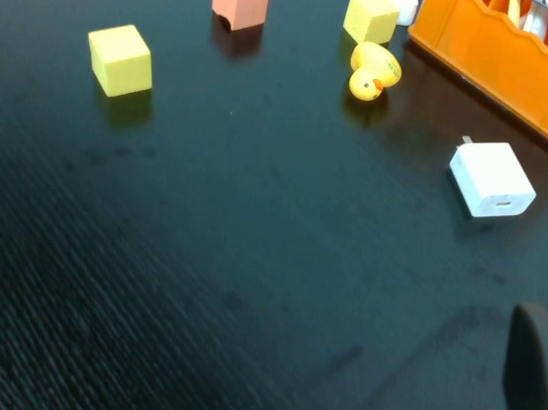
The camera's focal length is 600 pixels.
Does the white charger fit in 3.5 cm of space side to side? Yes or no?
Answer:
No.
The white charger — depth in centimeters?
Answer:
46.3 cm.
